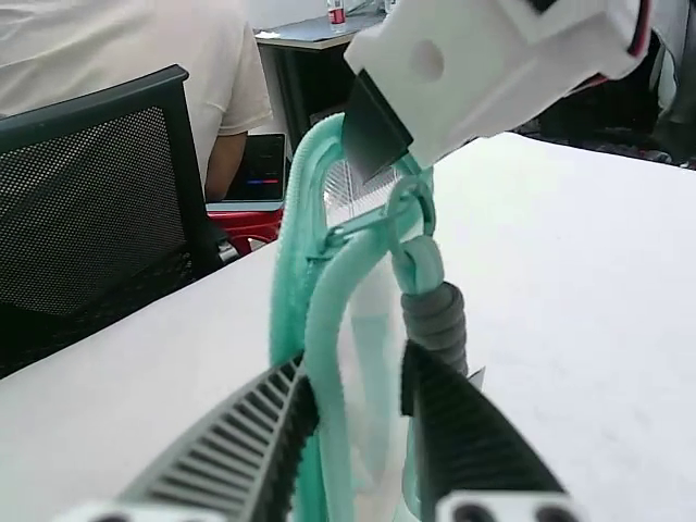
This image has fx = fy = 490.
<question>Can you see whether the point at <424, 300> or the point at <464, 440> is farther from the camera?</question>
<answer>the point at <424, 300></answer>
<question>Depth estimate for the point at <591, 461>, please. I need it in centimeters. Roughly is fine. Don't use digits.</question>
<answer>twenty-eight centimetres</answer>
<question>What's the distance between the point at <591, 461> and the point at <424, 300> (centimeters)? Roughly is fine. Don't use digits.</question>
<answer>twenty-one centimetres</answer>
